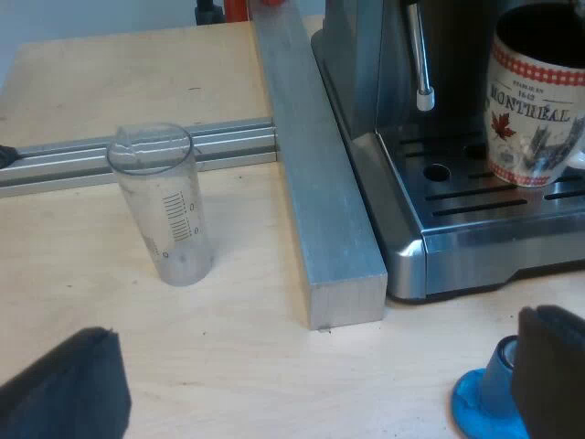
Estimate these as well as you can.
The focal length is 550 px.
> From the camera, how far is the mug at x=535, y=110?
~12.9 in.
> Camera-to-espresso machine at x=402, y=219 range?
~14.4 in.
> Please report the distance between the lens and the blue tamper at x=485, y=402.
~12.0 in.
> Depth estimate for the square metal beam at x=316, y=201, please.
~15.2 in.
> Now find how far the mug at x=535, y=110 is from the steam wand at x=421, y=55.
~3.6 in.
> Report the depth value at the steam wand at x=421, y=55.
~15.0 in.
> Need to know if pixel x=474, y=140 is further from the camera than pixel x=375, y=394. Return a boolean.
True
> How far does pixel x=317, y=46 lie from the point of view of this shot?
~20.7 in.
